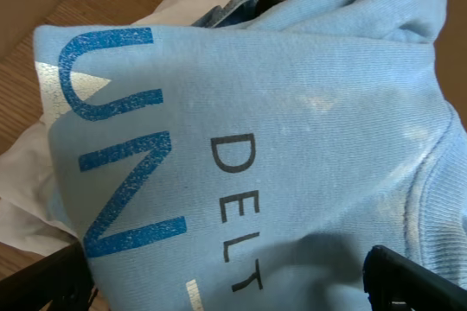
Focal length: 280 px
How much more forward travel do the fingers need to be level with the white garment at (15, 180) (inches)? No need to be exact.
~4 inches.
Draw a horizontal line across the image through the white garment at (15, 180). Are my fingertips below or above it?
Below.
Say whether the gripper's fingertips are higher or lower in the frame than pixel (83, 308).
Higher.
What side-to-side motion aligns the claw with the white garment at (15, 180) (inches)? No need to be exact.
Left by 6 inches.
